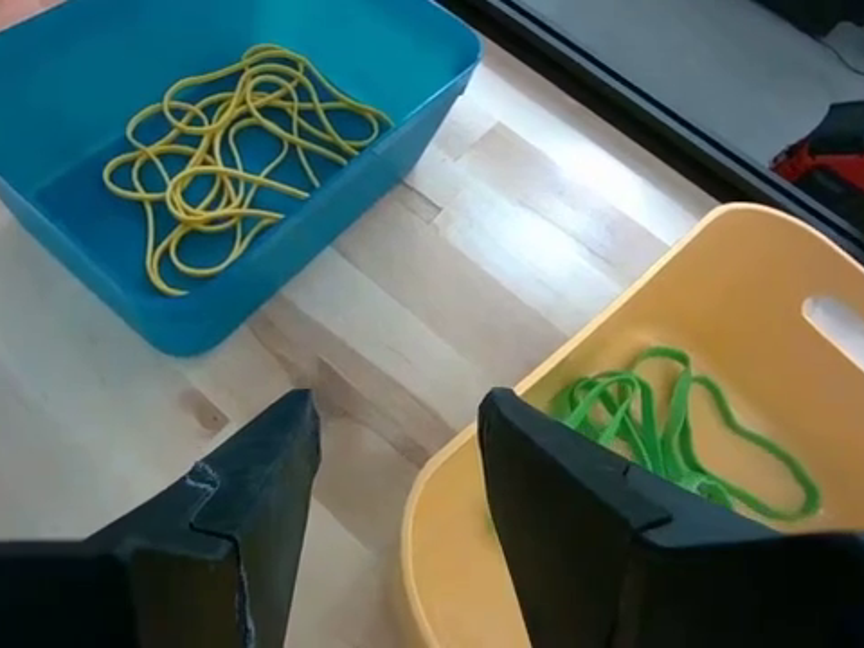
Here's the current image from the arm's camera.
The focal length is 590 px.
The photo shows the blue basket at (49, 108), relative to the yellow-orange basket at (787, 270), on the left.
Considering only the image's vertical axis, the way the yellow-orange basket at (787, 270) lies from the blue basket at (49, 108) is down.
